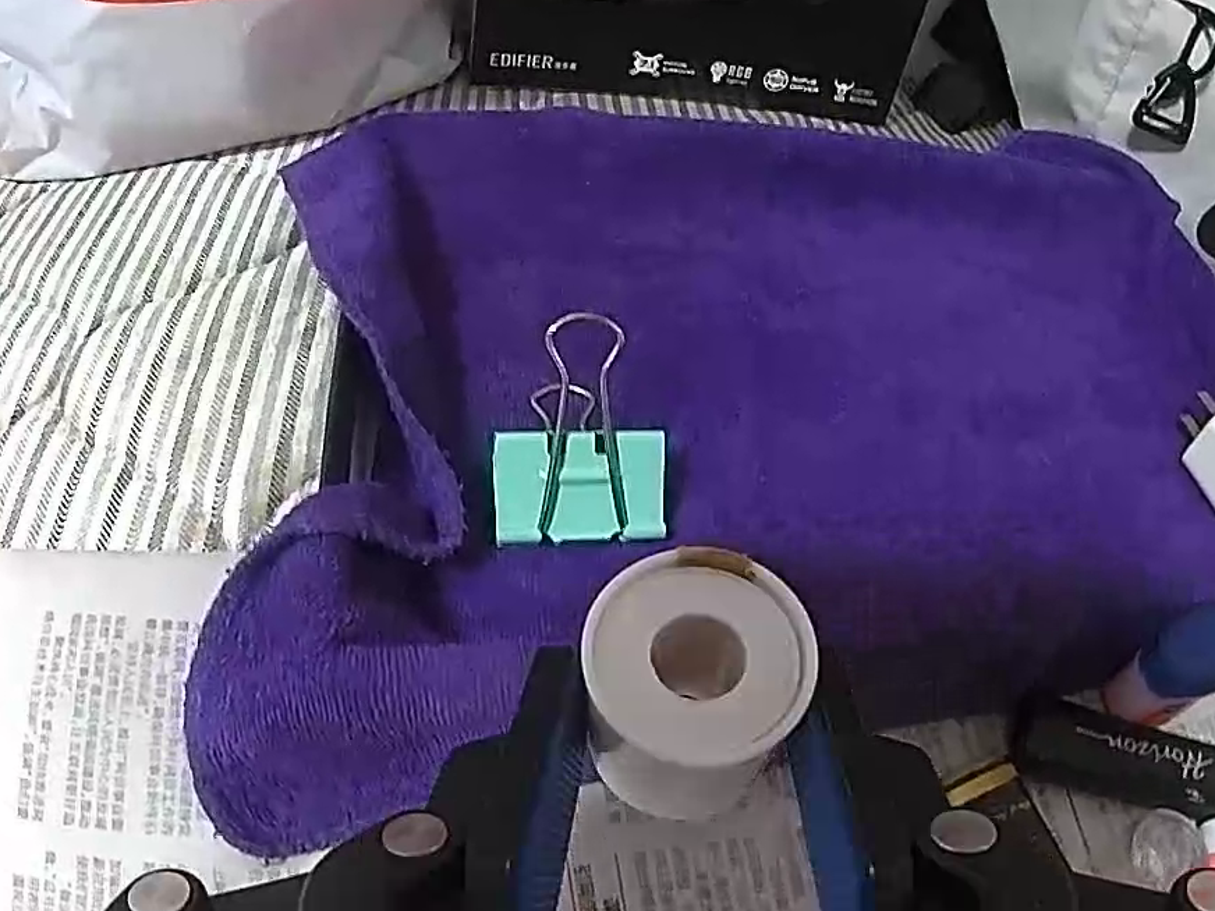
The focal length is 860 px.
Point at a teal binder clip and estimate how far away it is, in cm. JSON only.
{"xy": [576, 482], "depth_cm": 20.0}
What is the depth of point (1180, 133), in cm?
32.2
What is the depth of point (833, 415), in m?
0.251
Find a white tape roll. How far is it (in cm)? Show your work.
Location: (700, 658)
Opposite edges: (590, 696), (816, 667)
Apparent size = sqrt((816 - 590)**2 + (696 - 667)**2) = 228 px
Real size ~ 2.8 cm
Depth = focal length * real size / apparent size = 860 * 2.8 / 228 = 10.6 cm
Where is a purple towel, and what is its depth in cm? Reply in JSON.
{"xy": [917, 375], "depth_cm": 27.2}
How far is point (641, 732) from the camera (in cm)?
9.5
